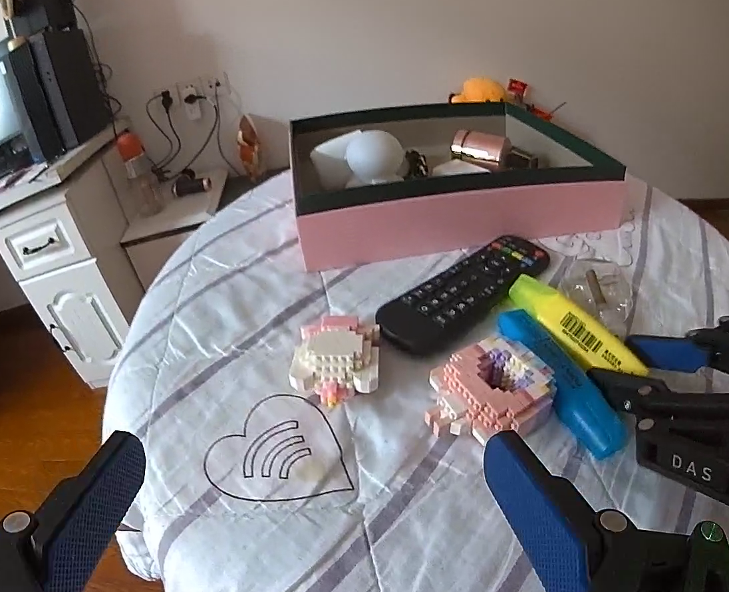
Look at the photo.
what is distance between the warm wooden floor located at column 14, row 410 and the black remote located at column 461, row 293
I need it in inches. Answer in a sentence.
My estimate is 63.6 in.
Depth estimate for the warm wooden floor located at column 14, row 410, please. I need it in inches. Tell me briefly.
Maybe 41.6 in.
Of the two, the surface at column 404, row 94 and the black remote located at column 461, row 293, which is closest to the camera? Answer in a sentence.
The black remote located at column 461, row 293 sits closer.
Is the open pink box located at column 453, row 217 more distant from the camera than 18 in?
no
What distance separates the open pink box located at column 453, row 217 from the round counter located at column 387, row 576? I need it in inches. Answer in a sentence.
That's roughly 9.2 in.
